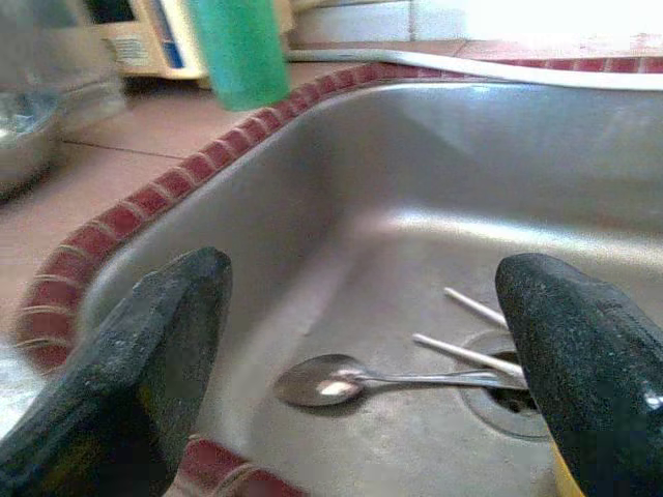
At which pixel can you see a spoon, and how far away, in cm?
[342,381], 28.1 cm

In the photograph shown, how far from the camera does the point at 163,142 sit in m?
0.282

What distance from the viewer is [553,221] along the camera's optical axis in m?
0.342

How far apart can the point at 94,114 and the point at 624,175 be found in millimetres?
409

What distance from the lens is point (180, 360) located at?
6.9 centimetres

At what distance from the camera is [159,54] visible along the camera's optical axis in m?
0.332

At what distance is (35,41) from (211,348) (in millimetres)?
354

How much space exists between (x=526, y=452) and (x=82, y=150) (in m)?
0.344

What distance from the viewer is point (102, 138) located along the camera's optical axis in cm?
31.0

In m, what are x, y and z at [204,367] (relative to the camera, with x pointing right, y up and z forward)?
(-0.024, -0.024, 0.081)

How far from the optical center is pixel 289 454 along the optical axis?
0.254 metres

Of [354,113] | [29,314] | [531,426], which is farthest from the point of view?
[354,113]

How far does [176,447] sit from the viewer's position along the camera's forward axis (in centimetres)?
6.9

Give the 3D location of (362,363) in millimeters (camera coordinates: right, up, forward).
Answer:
(22, -84, 291)

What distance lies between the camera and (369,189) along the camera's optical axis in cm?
37.9

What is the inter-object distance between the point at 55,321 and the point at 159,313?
0.124 meters

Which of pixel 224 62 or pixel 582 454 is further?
pixel 224 62

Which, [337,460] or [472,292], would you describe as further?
[472,292]
